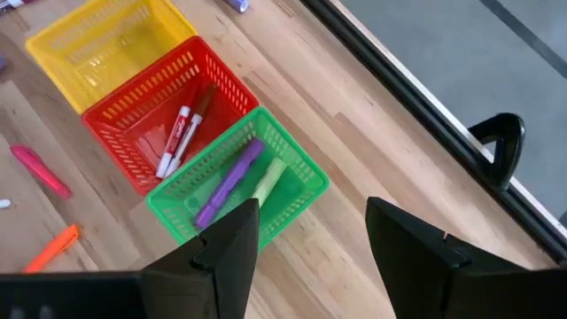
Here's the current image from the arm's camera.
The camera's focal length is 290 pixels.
The orange marker at pixel (x=67, y=237): lateral and vertical shift needed to align the TCP?
[1] left 254 millimetres and down 136 millimetres
[2] left 254 millimetres and up 136 millimetres
[3] right 254 millimetres and up 136 millimetres
[4] right 254 millimetres and down 136 millimetres
[1]
Straight-line distance, gripper fingertips to the purple marker at pixel (x=207, y=213)?
[1] 696 millimetres
[2] 336 millimetres
[3] 483 millimetres
[4] 233 millimetres
[4]
The gripper needs to line up with the green basket at pixel (x=178, y=198); what side-to-side move does that take?
[1] left 133 millimetres
[2] right 133 millimetres
[1]
How far does the camera sit from the orange marker at pixel (x=67, y=237)?
[1] 313 millimetres
[2] 514 millimetres
[1]
left or right of the jaws: the red basket at pixel (x=128, y=120)
[1] left
[2] right
[1]
Is the red marker at pixel (x=180, y=124) less than 200 millimetres away from the gripper tips or not?
[1] Yes
[2] No
[2]
